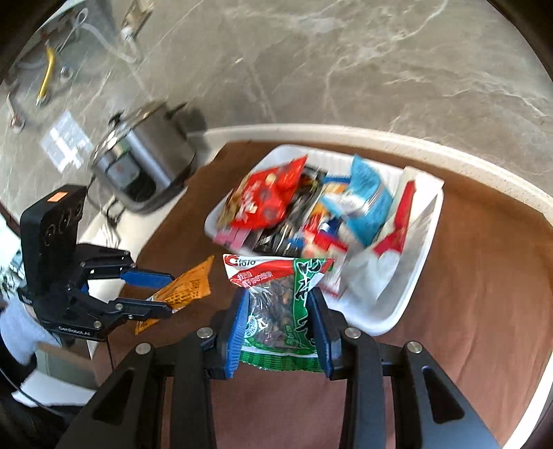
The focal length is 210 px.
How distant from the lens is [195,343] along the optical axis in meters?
0.070

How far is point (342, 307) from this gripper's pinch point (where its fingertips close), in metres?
0.079

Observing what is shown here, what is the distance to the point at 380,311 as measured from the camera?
0.537 ft

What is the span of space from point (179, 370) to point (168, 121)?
1.642ft

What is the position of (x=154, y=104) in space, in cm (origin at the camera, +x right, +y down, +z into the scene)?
(-27.5, -29.8, 34.3)

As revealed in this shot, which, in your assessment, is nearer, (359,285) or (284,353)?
(284,353)

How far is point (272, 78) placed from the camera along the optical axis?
0.913 ft

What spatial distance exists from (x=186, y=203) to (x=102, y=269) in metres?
0.239

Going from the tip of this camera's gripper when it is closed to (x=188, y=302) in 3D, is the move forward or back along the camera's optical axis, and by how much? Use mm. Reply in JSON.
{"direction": "forward", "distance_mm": 34}

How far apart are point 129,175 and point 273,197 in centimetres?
34.2

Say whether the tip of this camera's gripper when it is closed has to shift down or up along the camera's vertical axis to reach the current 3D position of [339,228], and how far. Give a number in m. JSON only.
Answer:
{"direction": "up", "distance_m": 0.046}

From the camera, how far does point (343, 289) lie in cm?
19.9

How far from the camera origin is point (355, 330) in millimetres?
77

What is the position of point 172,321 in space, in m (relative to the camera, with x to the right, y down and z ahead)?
(-0.146, 0.119, 0.254)

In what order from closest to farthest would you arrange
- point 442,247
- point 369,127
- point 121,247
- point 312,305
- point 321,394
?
point 312,305 < point 321,394 < point 442,247 < point 369,127 < point 121,247

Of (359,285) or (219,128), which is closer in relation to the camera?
(359,285)

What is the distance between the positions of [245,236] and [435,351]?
249 mm

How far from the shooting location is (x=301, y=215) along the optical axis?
0.248 m

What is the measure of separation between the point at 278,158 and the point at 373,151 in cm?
16.3

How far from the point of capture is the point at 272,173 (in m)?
0.254

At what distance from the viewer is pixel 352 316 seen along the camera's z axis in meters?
0.167

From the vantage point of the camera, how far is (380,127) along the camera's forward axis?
0.827ft

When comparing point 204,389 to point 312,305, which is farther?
point 312,305

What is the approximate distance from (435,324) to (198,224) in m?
0.366

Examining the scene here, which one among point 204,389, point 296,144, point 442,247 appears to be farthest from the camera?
point 296,144

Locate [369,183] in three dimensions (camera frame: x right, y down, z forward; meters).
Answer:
(0.098, -0.057, 0.203)

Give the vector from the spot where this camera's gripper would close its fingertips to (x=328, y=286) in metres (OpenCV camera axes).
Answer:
(0.048, 0.011, 0.067)
